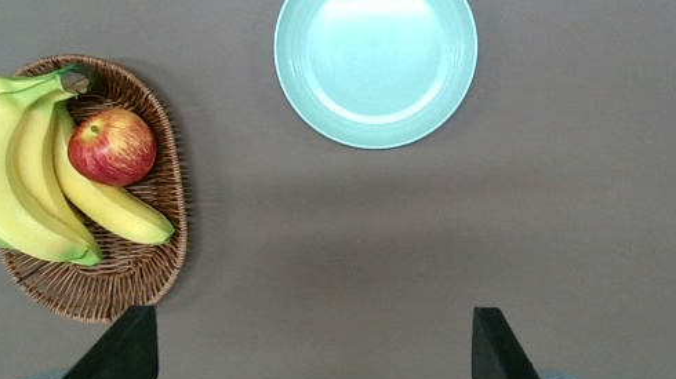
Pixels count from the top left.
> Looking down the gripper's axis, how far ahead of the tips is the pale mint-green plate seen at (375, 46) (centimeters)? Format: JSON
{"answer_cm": 38.6}
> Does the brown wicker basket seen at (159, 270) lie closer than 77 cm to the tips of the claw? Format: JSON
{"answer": true}
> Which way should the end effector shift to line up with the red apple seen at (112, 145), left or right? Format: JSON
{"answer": "left"}
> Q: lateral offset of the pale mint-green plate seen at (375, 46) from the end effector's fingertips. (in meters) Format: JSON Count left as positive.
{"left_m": -0.035}
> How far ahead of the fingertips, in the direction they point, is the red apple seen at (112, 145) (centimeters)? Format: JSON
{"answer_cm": 33.4}
